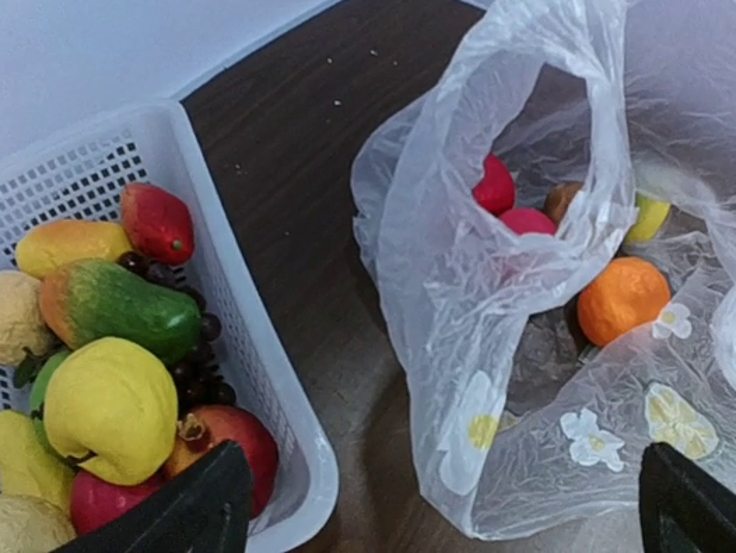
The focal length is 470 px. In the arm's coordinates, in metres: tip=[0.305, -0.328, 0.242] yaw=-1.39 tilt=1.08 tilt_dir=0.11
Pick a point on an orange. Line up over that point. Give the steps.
Orange: at (628, 294)
Spot straight below the gripper: (401, 519)
Offset right in the picture ~ 0.165 m
Offset up in the picture ~ 0.155 m
Picture right, in the arm's axes = (cos(yaw), sin(yaw)) = (cos(-1.39), sin(-1.39)) = (0.180, -0.984)
Picture up, in the arm's axes = (-sin(yaw), cos(yaw)) = (0.984, 0.180)
Move = offset right * picture right + offset up * picture up = 0.165 * (0.180, -0.984) + 0.155 * (0.984, 0.180) = (0.182, -0.134) m
New position = tip + move = (0.305, -0.328) + (0.182, -0.134) = (0.487, -0.462) m
Length of the move = sqrt(0.182**2 + (-0.134)**2) = 0.226 m
Already lined up (within 0.02 m)? 0.226 >= 0.02, so no
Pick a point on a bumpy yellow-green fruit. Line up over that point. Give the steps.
Bumpy yellow-green fruit: at (109, 416)
Spot straight below the gripper: (401, 519)
Offset right in the picture ~ -0.144 m
Offset up in the picture ~ 0.020 m
Picture right, in the arm's axes = (cos(yaw), sin(yaw)) = (cos(-1.39), sin(-1.39)) = (0.180, -0.984)
Picture up, in the arm's axes = (-sin(yaw), cos(yaw)) = (0.984, 0.180)
Move = offset right * picture right + offset up * picture up = -0.144 * (0.180, -0.984) + 0.020 * (0.984, 0.180) = (-0.006, 0.145) m
New position = tip + move = (0.305, -0.328) + (-0.006, 0.145) = (0.299, -0.183) m
Length of the move = sqrt((-0.006)**2 + 0.145**2) = 0.145 m
Already lined up (within 0.02 m)? 0.145 >= 0.02, so no
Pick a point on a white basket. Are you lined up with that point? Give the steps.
White basket: at (72, 174)
Spot straight below the gripper: (401, 519)
Offset right in the picture ~ -0.299 m
Offset up in the picture ~ 0.213 m
Picture right, in the arm's axes = (cos(yaw), sin(yaw)) = (cos(-1.39), sin(-1.39)) = (0.180, -0.984)
Picture up, in the arm's axes = (-sin(yaw), cos(yaw)) = (0.984, 0.180)
Move = offset right * picture right + offset up * picture up = -0.299 * (0.180, -0.984) + 0.213 * (0.984, 0.180) = (0.156, 0.333) m
New position = tip + move = (0.305, -0.328) + (0.156, 0.333) = (0.461, 0.005) m
Length of the move = sqrt(0.156**2 + 0.333**2) = 0.368 m
Lined up (within 0.02 m)? 0.368 >= 0.02, so no
